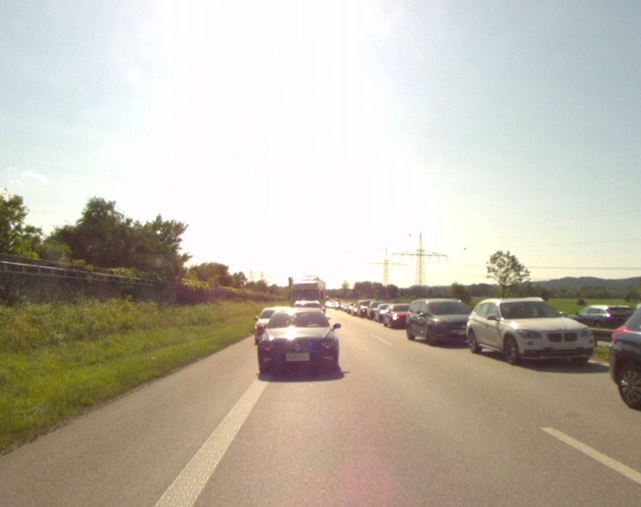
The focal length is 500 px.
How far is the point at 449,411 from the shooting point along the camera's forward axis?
23.8 ft

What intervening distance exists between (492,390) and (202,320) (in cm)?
2355

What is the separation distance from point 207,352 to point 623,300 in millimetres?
40089

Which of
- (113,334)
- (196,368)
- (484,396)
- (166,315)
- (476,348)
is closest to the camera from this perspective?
(484,396)

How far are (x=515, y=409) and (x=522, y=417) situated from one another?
1.68ft

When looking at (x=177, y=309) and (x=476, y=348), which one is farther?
(x=177, y=309)

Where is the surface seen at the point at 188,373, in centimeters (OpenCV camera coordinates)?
(-327, 301, 1197)

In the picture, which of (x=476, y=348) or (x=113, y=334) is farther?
(x=113, y=334)

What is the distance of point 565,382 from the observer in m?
9.68

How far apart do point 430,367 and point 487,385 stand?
2826mm

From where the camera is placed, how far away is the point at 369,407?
764 centimetres

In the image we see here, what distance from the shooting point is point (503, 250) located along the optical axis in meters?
68.5

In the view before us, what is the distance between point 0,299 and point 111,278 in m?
7.69

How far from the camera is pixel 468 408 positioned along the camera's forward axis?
742 centimetres

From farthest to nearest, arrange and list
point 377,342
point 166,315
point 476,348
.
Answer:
point 166,315 → point 377,342 → point 476,348

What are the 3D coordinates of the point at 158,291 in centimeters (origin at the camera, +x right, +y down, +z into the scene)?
(-890, 212, 2686)

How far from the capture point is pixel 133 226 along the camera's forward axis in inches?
1078

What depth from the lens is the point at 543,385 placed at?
9320 mm

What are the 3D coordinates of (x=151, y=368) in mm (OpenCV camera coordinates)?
(-4450, 3046, 12700)

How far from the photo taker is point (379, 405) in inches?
305

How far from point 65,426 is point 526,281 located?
224 feet

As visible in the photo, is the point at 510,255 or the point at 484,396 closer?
the point at 484,396

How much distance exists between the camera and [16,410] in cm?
740
